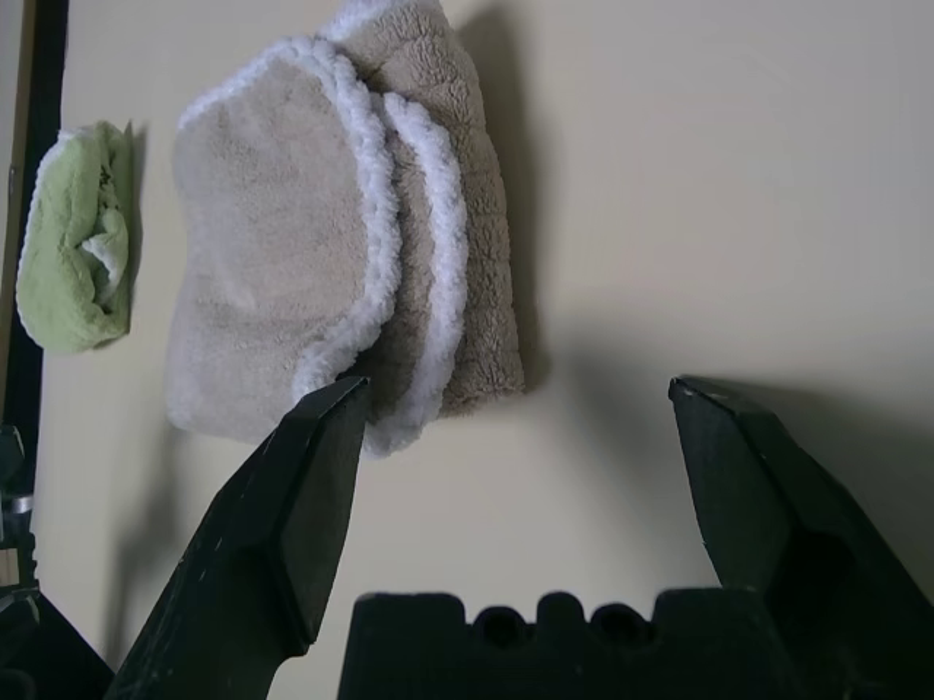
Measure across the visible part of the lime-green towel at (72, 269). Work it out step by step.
Actual size ≈ 16.8 cm
Edges: (71, 352), (76, 132)
Size in pixels = sqrt((76 - 71)^2 + (352 - 132)^2) = 220 px
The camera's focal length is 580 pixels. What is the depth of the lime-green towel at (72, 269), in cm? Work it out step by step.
Depth = focal length * actual size / size in pixels = 580 * 16.8 / 220 = 44.3 cm
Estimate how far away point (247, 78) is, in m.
0.180
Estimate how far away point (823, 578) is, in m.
0.075
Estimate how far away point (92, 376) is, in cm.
50.0
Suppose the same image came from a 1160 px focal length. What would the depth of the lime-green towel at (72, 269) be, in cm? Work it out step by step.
Depth = focal length * actual size / size in pixels = 1160 * 16.8 / 220 = 88.6 cm
